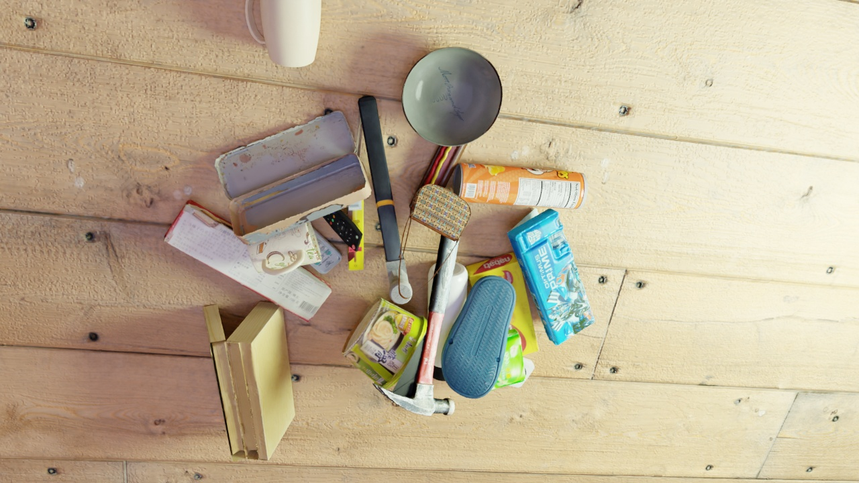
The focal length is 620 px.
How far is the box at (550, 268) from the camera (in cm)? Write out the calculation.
Edges: (530, 218), (575, 334)
True size across the view ≈ 21.9 cm
Apparent size = √((575 - 530)² + (334 - 218)²) = 124 px
Depth = focal length · true size / apparent size = 620 · 21.9 / 124 = 109.5 cm
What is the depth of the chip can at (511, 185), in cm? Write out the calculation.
Edges: (452, 181), (586, 190)
True size across the view ≈ 21.9 cm
Apparent size = √((586 - 452)² + (190 - 181)²) = 134 px
Depth = focal length · true size / apparent size = 620 · 21.9 / 134 = 101.3 cm
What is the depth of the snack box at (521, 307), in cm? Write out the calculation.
Edges: (495, 256), (525, 355)
True size across the view ≈ 18.7 cm
Apparent size = √((525 - 495)² + (355 - 256)²) = 103 px
Depth = focal length · true size / apparent size = 620 · 18.7 / 103 = 112.6 cm
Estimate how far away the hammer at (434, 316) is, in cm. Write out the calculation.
Edges: (441, 236), (436, 413)
True size across the view ≈ 28.6 cm
Apparent size = √((441 - 436)² + (413 - 236)²) = 177 px
Depth = focal length · true size / apparent size = 620 · 28.6 / 177 = 100.2 cm
